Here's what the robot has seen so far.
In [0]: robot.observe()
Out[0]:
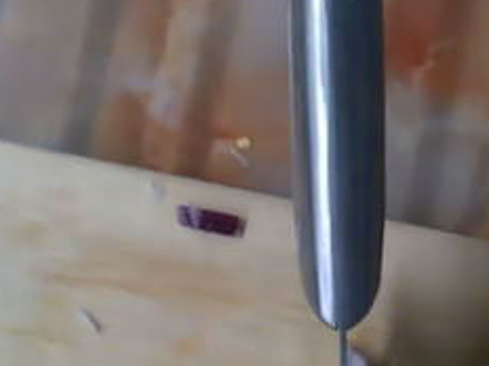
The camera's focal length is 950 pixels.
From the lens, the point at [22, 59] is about 0.338 m away.
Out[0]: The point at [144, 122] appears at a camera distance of 0.330 m.
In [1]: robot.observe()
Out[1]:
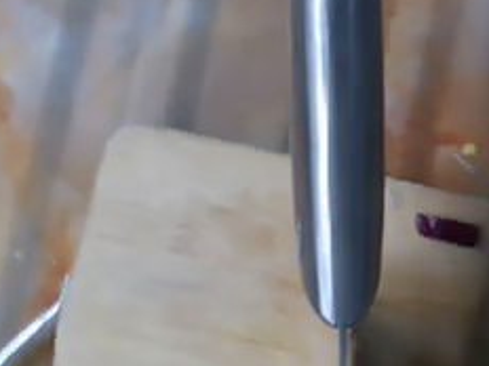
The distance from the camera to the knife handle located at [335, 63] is 0.156 m.
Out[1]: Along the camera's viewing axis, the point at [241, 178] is 0.293 m out.
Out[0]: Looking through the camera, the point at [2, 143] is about 0.317 m away.
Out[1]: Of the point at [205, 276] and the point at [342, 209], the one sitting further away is the point at [205, 276].
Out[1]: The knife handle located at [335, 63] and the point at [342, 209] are 0.024 m apart.
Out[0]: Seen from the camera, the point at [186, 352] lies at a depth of 0.301 m.
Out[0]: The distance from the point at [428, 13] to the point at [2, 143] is 0.146 m.
